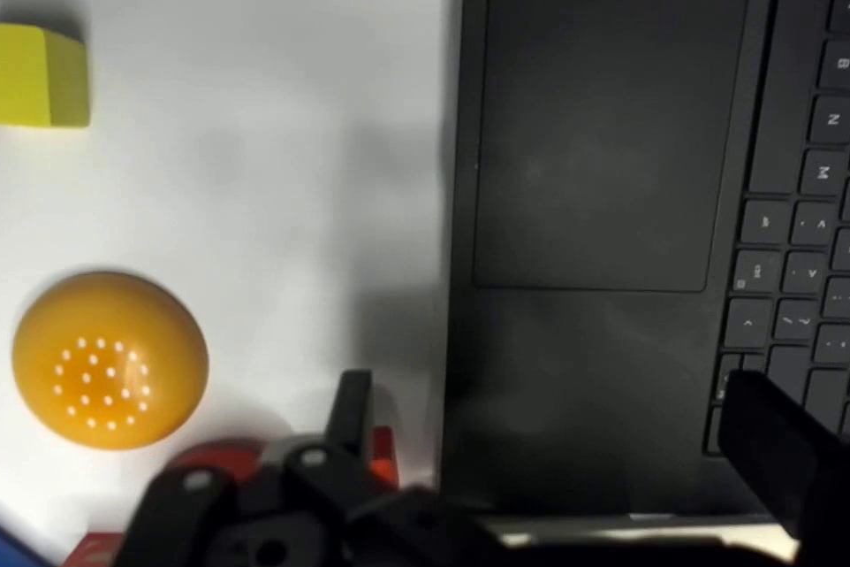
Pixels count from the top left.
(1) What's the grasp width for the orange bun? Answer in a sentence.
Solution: I'd estimate 7.0 cm.
